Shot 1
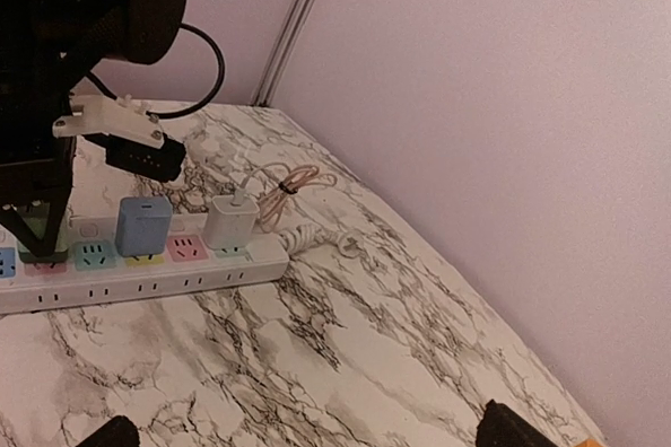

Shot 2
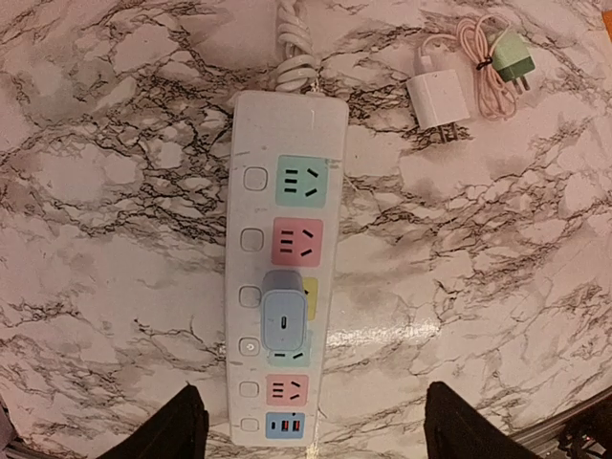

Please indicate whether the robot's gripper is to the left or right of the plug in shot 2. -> left
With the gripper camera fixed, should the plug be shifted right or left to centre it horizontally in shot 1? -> right
